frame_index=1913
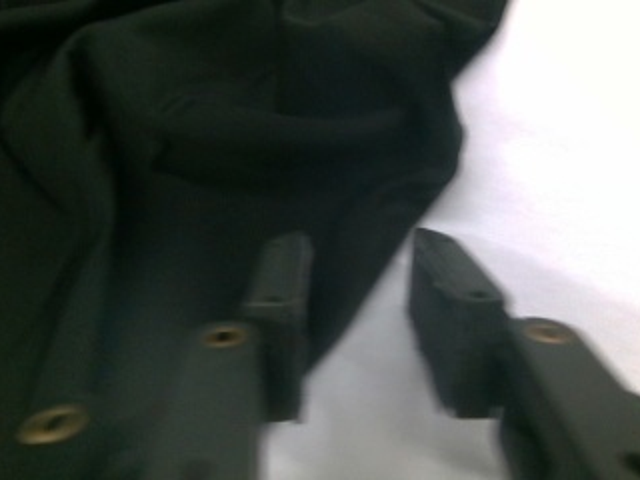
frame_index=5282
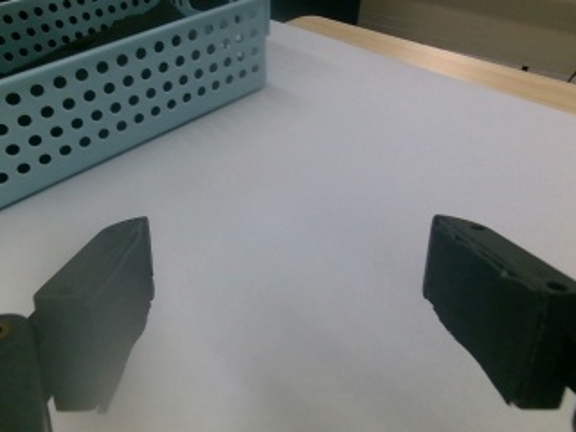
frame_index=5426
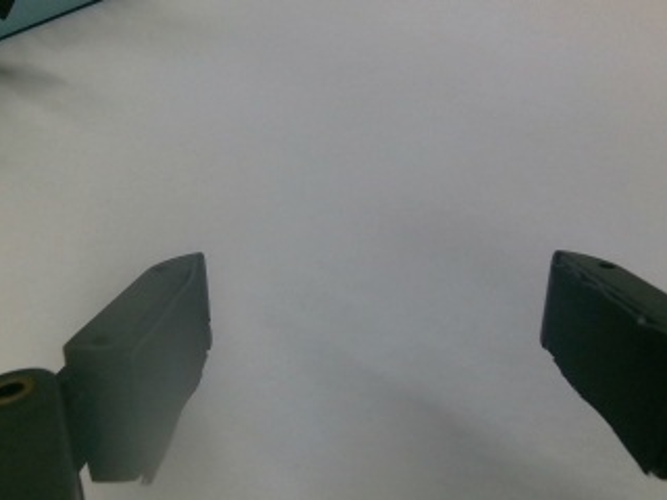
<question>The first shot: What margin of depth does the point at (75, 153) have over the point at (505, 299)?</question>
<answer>Roughly 0.064 metres.</answer>
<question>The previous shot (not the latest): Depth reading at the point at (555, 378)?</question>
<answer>Roughly 0.073 metres.</answer>
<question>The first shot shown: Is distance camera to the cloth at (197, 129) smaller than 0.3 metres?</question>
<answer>Yes.</answer>
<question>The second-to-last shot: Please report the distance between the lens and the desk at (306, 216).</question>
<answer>Roughly 0.249 metres.</answer>
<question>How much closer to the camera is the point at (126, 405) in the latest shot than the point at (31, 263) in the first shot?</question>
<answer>0.052 metres.</answer>
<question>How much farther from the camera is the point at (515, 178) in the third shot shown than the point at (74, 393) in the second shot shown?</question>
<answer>0.136 metres.</answer>
